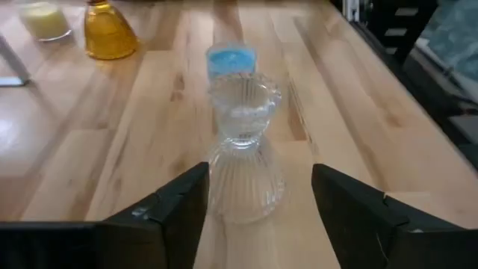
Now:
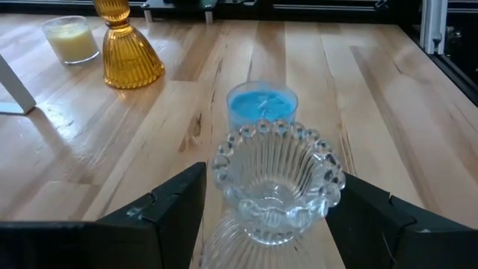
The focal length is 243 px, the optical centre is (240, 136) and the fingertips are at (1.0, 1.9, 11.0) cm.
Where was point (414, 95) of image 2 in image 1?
[339, 52]
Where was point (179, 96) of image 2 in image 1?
[159, 63]
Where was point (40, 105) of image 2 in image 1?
[33, 78]
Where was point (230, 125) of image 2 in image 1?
[210, 75]
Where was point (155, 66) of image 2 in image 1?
[132, 39]
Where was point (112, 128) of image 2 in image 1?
[110, 91]
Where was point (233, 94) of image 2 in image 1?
[209, 51]
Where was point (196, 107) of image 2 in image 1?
[176, 70]
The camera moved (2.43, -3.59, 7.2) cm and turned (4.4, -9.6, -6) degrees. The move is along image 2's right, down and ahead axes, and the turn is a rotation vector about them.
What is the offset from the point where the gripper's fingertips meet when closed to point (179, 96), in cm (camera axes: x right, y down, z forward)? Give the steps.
Same point in image 1: (159, 63)
Lens distortion: small
With the camera's turn undone = (159, 63) rotated by (-4.4, 9.6, 6) degrees = (210, 80)
Shift in x = 210 − 179 = 31 px
Pixels from centre = 210 − 240 = -30 px
Depth = (focal length × move right − pixels from centre × move ahead) ÷ shift = (243 × 2.43 − (-30) × 7.2) ÷ 31 = (590.49 − (-216)) ÷ 31 = 806.49 ÷ 31 = 26.0 cm
Right of the camera = (x − centre x) × depth ÷ focal length = (179 − 240) × 26.0 ÷ 243 = -6.5 cm
Down from the camera = (y − centre y) × depth ÷ focal length = (96 − 136) × 26.0 ÷ 243 = -4.3 cm
From the fingertips = (right, down, depth) − fingertips = (-6.5, -4.3, 26.0) − (1.0, 1.9, 11.0) = (-7.5, -6.2, 15.0) cm
Would the fingertips close on that exact spot? no
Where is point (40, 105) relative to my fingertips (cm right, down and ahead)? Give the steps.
Same point in image 1: (33, 78)
Lens distortion: small
With the camera's turn undone = (33, 78) rotated by (-4.4, 9.6, 6) degrees = (103, 86)
Shift in x = 103 − 40 = 63 px
Pixels from centre = 103 − 240 = -137 px
Depth = (focal length × move right − pixels from centre × move ahead) ÷ shift = (243 × 2.43 − (-137) × 7.2) ÷ 63 = (590.49 − (-986.4)) ÷ 63 = 1576.89 ÷ 63 = 25.0 cm
Right of the camera ≈ -20.9 cm
Down from the camera ≈ -3.2 cm
From the fingertips = (right, down, depth) − fingertips = (-20.9, -3.2, 25.0) − (1.0, 1.9, 11.0) = (-21.9, -5.1, 14.0) cm
Would the fingertips close on that exact spot? no
